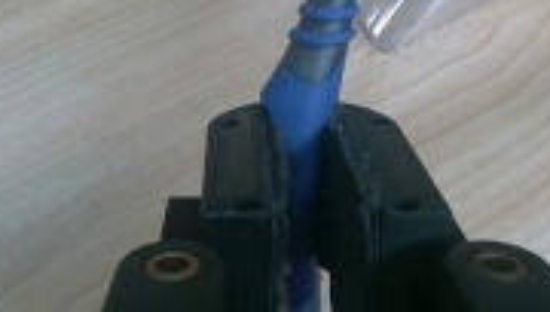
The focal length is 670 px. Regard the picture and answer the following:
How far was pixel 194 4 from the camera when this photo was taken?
0.209m

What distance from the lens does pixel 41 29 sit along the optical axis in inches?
7.84

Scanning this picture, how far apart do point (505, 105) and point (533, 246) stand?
4.5 cm

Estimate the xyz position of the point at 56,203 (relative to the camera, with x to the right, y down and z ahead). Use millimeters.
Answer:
(-63, 14, 187)

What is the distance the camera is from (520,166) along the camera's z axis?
21.4cm

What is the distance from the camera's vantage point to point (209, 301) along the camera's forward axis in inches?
2.68

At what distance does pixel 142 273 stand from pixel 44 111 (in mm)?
135

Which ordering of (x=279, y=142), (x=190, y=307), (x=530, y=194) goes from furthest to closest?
(x=530, y=194) → (x=279, y=142) → (x=190, y=307)

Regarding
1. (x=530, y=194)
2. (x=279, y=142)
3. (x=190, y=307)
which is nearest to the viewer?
(x=190, y=307)

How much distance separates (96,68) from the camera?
7.83 inches

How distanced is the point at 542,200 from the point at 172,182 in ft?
0.377

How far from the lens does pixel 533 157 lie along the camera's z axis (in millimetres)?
215

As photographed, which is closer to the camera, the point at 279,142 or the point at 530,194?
the point at 279,142

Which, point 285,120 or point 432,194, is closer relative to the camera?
point 432,194

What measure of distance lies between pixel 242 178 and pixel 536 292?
3.7cm

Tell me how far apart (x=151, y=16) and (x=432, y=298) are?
0.498 ft

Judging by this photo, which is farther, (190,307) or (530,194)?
(530,194)

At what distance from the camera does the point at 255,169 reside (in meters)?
0.089

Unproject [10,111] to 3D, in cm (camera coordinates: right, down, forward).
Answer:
(-7.8, -1.3, 19.1)

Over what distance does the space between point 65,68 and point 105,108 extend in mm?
18

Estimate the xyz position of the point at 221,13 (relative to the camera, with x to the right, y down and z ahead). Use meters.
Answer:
(-0.017, -0.045, 0.210)

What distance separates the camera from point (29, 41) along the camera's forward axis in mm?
197

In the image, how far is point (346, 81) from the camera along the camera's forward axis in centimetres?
21.1
